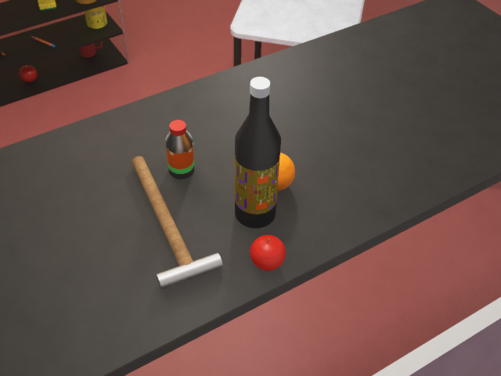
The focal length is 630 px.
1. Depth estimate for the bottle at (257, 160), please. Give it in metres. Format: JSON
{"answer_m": 1.014}
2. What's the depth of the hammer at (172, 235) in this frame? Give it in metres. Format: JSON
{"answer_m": 1.094}
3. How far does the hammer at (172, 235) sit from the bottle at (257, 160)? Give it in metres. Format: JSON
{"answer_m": 0.210}
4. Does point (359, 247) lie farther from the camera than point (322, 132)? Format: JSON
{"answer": false}
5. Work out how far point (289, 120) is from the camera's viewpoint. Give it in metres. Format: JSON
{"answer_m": 1.344}
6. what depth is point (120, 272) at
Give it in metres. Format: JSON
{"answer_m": 1.070}
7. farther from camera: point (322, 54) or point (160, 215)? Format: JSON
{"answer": "point (322, 54)"}
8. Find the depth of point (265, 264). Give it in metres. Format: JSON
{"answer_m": 1.045}
